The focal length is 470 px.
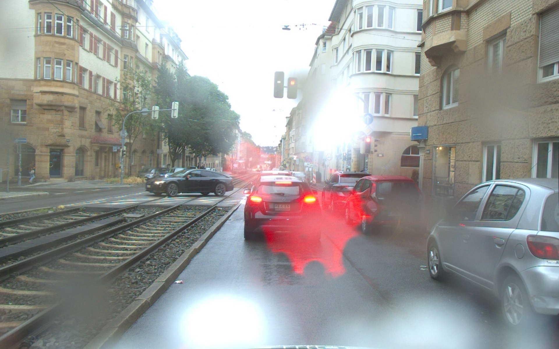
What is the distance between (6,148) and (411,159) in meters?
33.5

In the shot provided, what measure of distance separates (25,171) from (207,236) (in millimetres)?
32326

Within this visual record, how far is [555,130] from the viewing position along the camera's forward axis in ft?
37.9

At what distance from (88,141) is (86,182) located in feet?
14.4

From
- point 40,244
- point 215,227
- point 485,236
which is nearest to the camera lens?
point 485,236

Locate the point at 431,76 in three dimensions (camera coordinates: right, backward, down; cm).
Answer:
(649, -2077, -403)

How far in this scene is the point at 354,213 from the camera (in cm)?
1366

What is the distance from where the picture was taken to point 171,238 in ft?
35.1

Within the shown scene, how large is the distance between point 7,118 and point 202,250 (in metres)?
34.2

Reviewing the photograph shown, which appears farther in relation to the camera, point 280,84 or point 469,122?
point 280,84

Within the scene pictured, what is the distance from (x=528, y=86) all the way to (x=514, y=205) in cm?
867

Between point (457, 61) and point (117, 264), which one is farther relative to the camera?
point (457, 61)

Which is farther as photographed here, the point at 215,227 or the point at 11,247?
the point at 215,227

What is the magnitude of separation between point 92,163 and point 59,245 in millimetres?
35193

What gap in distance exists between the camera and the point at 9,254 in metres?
7.83

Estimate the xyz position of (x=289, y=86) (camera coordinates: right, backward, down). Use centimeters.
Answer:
(26, -2459, -425)

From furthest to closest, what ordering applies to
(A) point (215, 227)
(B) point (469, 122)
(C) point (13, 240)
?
(B) point (469, 122) > (A) point (215, 227) > (C) point (13, 240)

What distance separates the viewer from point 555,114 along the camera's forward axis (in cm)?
1156

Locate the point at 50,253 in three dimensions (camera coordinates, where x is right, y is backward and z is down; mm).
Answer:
(-4469, -8984, 1490)

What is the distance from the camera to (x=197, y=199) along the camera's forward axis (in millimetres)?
22725

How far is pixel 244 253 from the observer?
888 centimetres

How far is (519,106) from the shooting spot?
43.3ft

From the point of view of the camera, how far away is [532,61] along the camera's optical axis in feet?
41.5
